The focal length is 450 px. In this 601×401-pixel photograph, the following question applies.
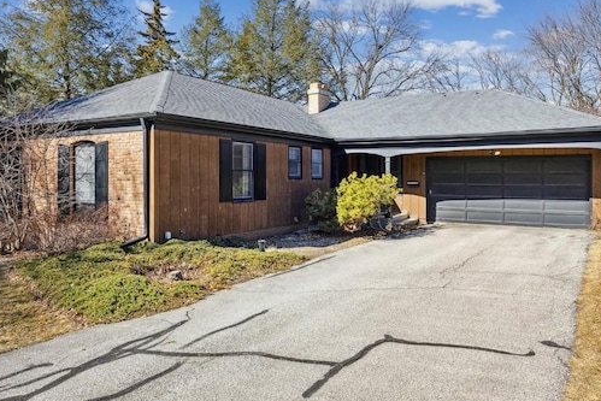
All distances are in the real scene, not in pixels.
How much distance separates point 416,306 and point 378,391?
2.42m

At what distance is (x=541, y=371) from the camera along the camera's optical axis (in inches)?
150

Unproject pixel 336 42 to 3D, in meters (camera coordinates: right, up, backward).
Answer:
(2.61, 11.36, -32.04)

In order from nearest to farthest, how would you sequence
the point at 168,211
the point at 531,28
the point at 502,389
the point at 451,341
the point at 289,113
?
the point at 502,389
the point at 451,341
the point at 168,211
the point at 289,113
the point at 531,28

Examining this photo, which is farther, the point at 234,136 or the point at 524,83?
the point at 524,83

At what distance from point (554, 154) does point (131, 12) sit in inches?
859

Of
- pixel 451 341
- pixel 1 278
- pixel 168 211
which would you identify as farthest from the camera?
pixel 168 211

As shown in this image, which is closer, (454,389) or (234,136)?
(454,389)

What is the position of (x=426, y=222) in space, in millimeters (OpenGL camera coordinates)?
(4162, -706, -14778)

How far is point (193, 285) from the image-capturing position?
6679 millimetres

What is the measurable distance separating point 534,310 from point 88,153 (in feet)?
31.9

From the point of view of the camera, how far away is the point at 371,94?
3205cm

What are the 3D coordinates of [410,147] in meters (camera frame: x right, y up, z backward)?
(3.35, 1.62, -13.67)

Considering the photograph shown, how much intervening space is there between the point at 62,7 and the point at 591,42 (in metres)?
32.6

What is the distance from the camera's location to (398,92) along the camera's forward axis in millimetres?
31783

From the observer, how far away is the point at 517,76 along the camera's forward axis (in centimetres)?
3388

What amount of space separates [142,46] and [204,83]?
16239 mm

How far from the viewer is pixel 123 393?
11.8 ft

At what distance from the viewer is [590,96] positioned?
3097 centimetres

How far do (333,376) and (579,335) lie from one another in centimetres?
275

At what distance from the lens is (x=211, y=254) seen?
8385 millimetres

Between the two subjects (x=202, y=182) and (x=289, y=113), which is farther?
(x=289, y=113)

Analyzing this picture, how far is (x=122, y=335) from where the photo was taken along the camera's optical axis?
16.2ft
